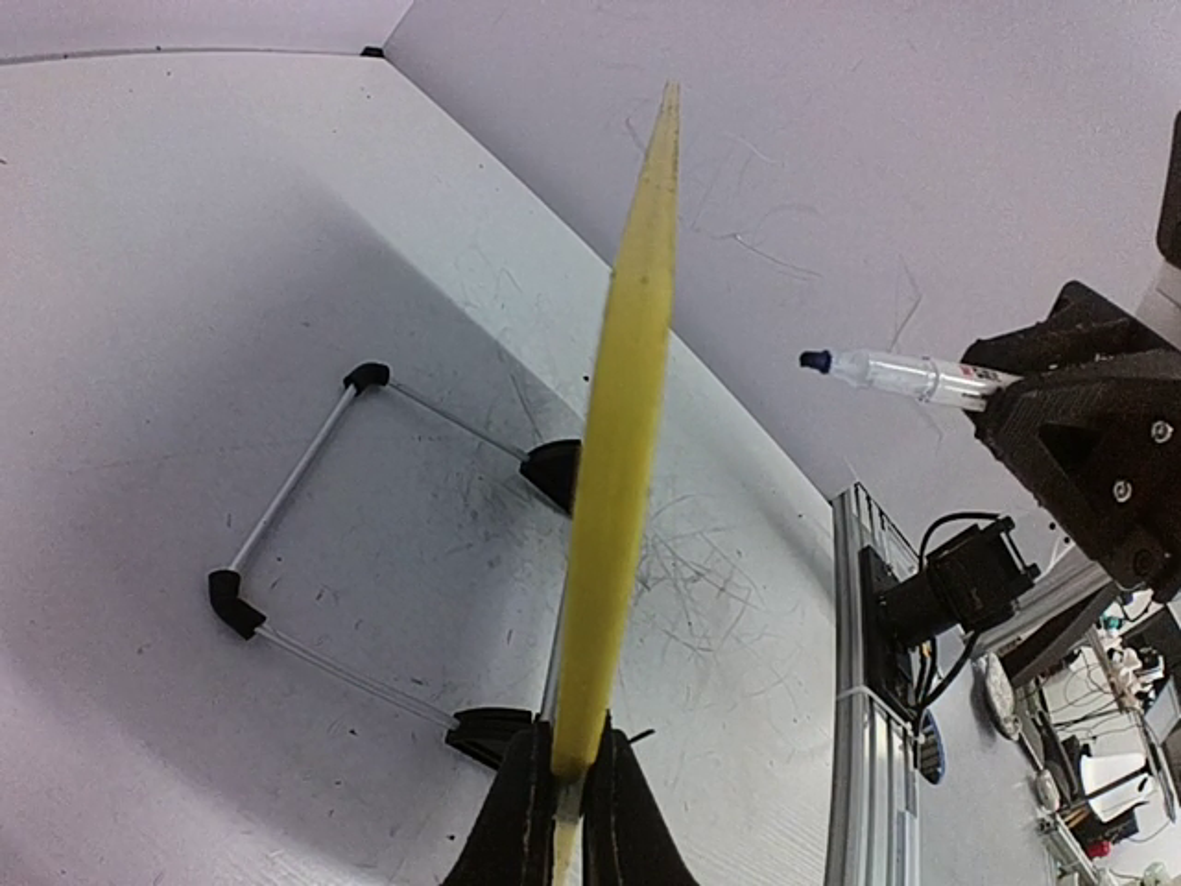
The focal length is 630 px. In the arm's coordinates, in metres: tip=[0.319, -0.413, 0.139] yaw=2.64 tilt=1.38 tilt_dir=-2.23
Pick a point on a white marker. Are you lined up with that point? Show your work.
White marker: pixel (929, 379)
Spot straight below the gripper: (311, 842)
Gap right in the image ≈ 0.039 m
Gap up in the image ≈ 0.061 m
Image right, in the arm's axes = (cos(yaw), sin(yaw)) = (cos(2.64), sin(2.64)) = (-0.877, 0.481)
Image up, in the arm's axes = (-sin(yaw), cos(yaw)) = (-0.481, -0.877)
Move = gap right * image right + gap up * image up = 0.039 * (-0.877, 0.481) + 0.061 * (-0.481, -0.877) = (-0.064, -0.035) m
Target = tip + move = (0.319, -0.413) + (-0.064, -0.035) = (0.255, -0.448) m
Distance to move = sqrt((-0.064)^2 + (-0.035)^2) = 0.073 m
Lined up (within 0.02 m)? 0.073 >= 0.02, so no
